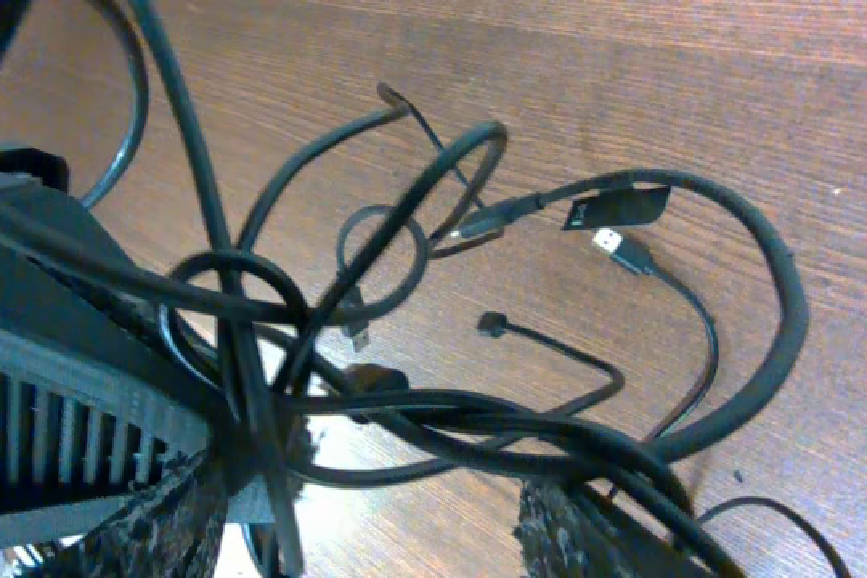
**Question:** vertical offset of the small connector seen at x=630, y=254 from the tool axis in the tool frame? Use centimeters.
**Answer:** 2.9 cm down

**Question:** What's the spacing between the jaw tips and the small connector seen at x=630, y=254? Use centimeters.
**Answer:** 23.5 cm

